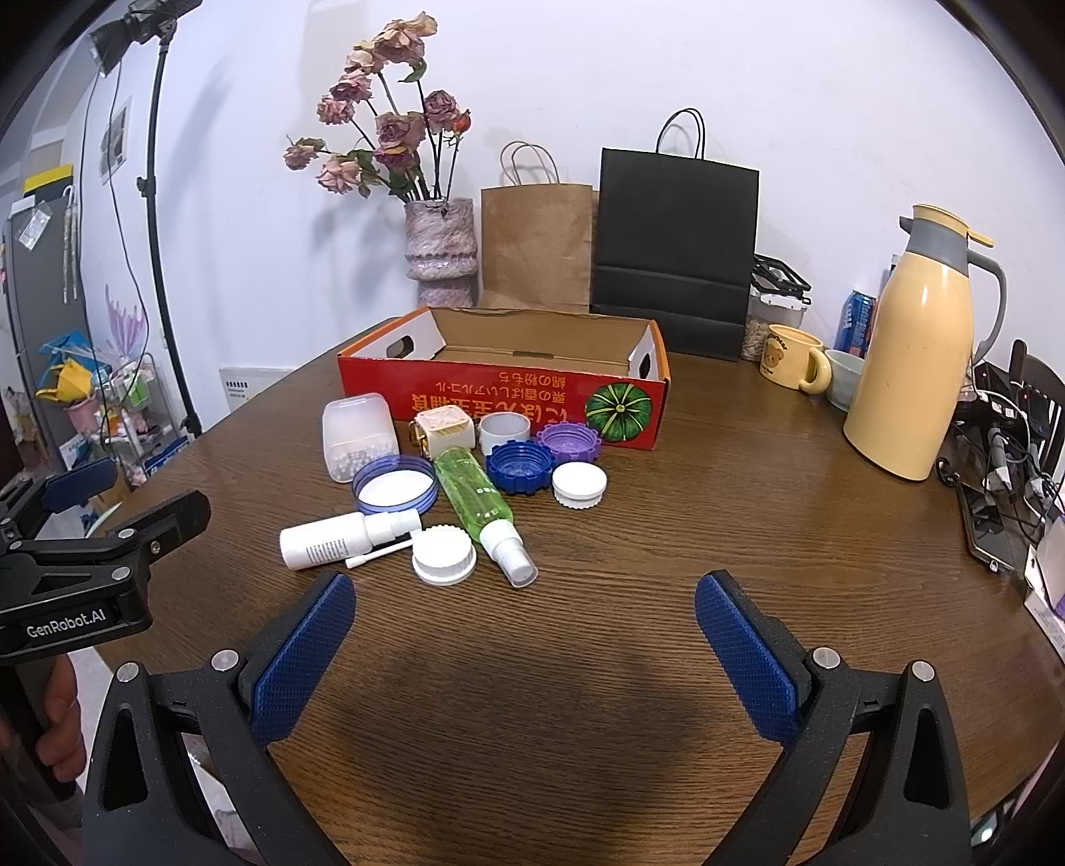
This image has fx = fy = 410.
Q1. Between the blue-rimmed lid seen at column 393, row 484 and the yellow mug seen at column 795, row 356, which would max() with key set to pixel x return, the yellow mug seen at column 795, row 356 or the blue-rimmed lid seen at column 393, row 484?
A1. the yellow mug

Q2. Rotate the picture so its left edge becomes the top. Is the yellow mug seen at column 795, row 356 now above or below the white nozzle bottle seen at column 343, row 540?
A2. below

